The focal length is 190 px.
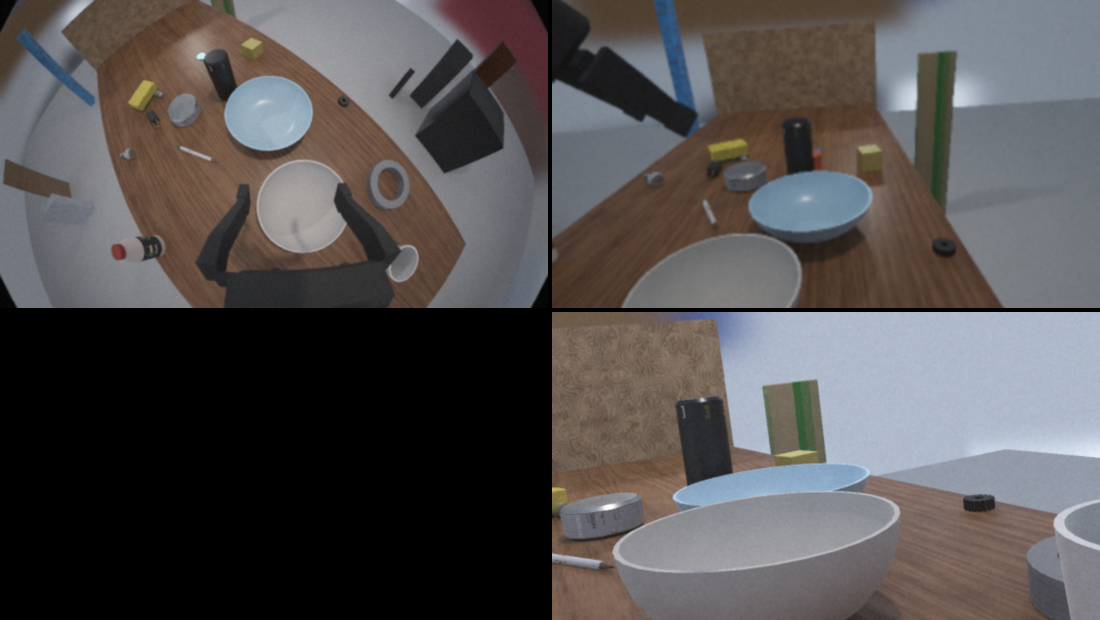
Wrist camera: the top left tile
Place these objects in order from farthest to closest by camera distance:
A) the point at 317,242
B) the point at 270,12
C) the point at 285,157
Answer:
the point at 270,12, the point at 285,157, the point at 317,242

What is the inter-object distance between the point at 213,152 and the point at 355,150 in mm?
328

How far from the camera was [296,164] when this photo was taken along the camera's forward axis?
343 millimetres

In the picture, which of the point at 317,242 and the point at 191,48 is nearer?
the point at 317,242

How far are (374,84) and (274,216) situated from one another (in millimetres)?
1806

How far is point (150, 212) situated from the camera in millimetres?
361

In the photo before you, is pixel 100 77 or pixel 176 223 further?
pixel 100 77

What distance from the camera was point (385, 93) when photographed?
1560 mm

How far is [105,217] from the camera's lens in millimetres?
1199

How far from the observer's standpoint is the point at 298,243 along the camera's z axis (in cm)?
31.3

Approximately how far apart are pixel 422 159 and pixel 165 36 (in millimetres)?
2046

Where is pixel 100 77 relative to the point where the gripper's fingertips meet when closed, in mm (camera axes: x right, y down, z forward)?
(-802, -377, 372)

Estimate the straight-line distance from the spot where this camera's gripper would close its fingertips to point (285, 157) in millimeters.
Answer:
243

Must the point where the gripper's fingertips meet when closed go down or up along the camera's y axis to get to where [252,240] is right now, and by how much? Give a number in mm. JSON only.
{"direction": "down", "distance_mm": 139}

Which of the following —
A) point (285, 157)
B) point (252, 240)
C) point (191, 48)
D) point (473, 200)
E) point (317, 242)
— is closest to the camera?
point (317, 242)

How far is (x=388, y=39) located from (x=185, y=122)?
276.4cm

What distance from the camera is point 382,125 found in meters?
1.45

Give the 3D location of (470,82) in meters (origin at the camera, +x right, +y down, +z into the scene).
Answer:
(1.491, -0.542, 0.761)

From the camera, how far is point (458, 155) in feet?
3.40

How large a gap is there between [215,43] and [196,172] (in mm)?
434

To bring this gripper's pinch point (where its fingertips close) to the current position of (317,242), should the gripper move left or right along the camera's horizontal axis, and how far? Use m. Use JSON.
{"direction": "right", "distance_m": 0.063}

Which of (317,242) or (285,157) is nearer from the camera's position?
(317,242)

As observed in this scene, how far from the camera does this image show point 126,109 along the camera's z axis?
0.46 metres

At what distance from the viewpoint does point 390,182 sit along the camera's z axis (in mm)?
375

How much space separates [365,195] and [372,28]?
8.890ft

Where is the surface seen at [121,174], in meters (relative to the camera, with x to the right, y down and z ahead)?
(-0.422, 0.056, 0.391)

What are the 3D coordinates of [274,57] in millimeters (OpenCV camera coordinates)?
(1, -287, 498)
